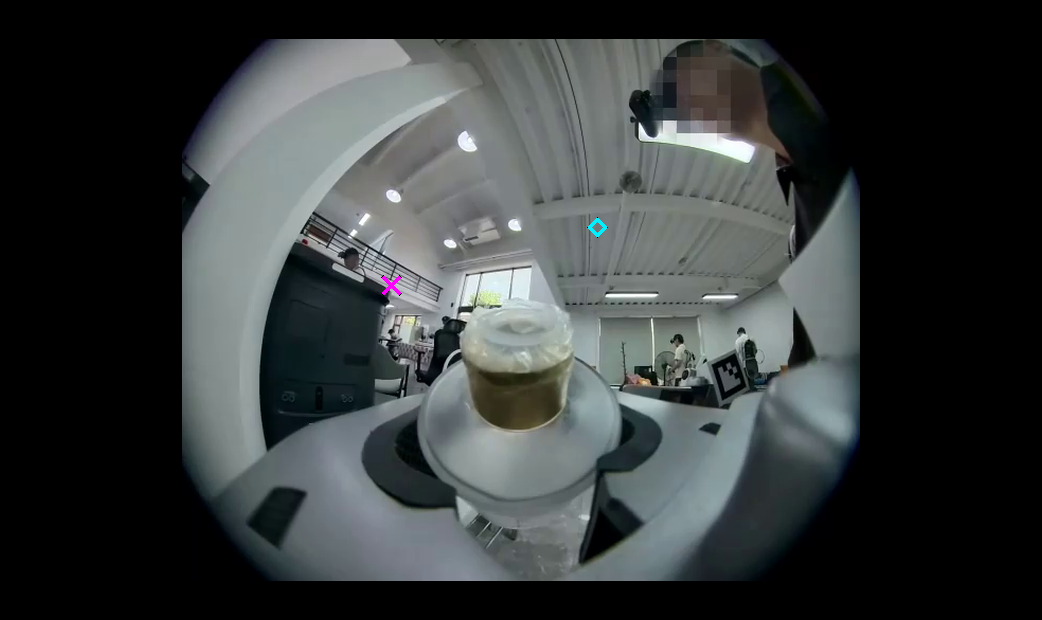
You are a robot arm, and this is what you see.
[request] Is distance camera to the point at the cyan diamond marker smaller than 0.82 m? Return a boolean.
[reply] false
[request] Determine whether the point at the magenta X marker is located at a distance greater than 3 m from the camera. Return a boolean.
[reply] true
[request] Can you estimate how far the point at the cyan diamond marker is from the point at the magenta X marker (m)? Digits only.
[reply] 6.58
